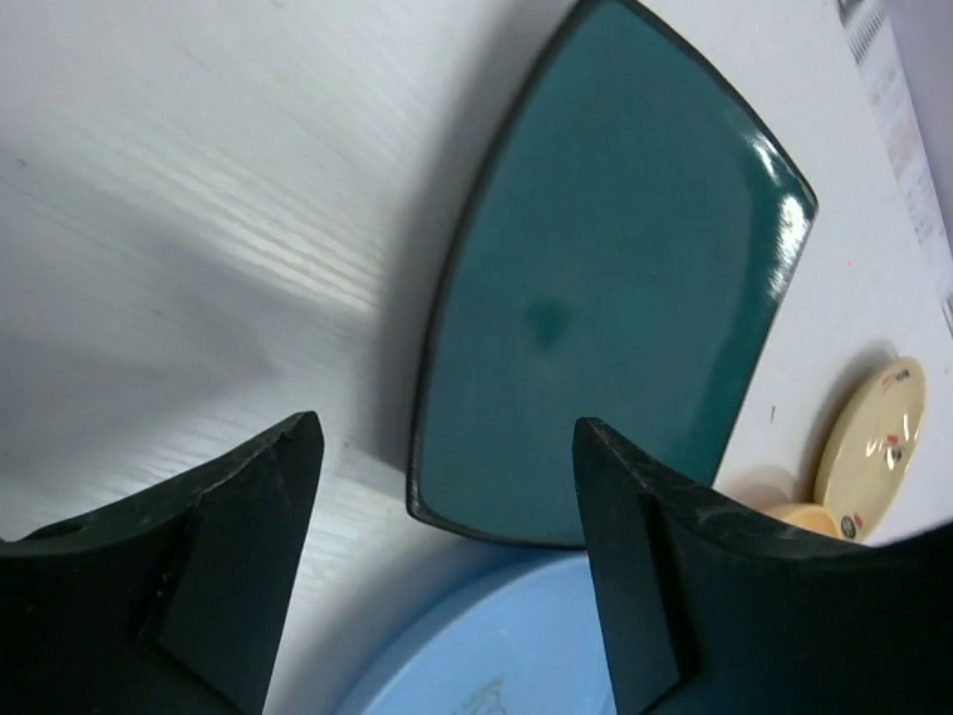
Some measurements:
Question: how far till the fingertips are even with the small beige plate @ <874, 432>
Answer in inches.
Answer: I'd say 6.3 inches.

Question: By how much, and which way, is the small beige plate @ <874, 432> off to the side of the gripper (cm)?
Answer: About 31.9 centimetres to the right, I think.

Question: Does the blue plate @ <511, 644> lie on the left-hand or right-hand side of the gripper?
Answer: Right, that's it.

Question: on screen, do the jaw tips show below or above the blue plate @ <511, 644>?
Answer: The jaw tips appear above the blue plate @ <511, 644> in the picture.

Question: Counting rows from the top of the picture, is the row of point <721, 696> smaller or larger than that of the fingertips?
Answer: The row number is larger for point <721, 696>.

